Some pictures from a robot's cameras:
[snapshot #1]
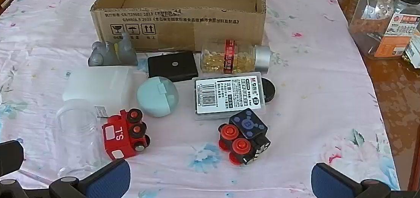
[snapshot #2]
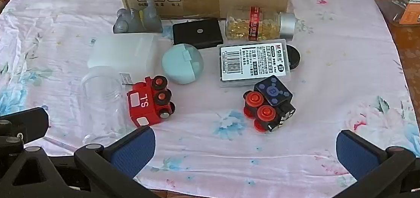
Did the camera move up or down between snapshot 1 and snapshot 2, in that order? down
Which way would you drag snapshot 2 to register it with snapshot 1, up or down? down
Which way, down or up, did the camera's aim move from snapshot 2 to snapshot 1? up
